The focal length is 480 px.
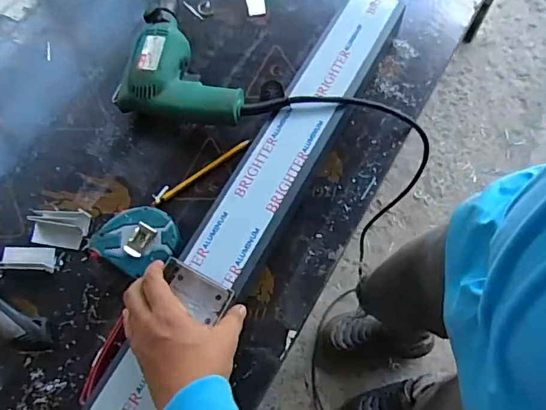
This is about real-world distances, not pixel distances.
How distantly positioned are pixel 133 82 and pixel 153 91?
0.032 m

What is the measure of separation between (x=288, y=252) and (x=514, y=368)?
26.1cm

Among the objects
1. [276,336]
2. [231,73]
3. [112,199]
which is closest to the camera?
[276,336]

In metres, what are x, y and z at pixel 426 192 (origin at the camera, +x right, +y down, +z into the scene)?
(0.446, -0.036, 1.395)

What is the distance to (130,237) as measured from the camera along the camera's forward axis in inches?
20.14

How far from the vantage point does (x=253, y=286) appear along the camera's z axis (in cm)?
53.0

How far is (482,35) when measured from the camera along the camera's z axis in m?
1.620

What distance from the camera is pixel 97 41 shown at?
0.671 meters

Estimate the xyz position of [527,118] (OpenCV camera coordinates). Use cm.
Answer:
(78.3, -26.7, 148.3)

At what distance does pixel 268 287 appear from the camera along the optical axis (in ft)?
1.743

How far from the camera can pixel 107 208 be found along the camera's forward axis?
1.880ft

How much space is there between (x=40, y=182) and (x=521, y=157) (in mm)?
1341

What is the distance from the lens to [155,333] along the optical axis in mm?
407

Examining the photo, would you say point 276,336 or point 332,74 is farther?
point 332,74

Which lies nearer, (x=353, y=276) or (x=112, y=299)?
(x=112, y=299)

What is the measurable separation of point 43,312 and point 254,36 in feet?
1.456

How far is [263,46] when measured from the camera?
66.0 centimetres

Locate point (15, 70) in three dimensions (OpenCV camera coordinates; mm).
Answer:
(-354, -185, 653)

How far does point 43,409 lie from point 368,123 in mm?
489

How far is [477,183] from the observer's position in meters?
1.410

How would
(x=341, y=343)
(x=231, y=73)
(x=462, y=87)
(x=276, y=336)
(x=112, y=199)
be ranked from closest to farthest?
(x=276, y=336), (x=112, y=199), (x=231, y=73), (x=341, y=343), (x=462, y=87)

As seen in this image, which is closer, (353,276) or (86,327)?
(86,327)

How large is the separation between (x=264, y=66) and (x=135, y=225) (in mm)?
283
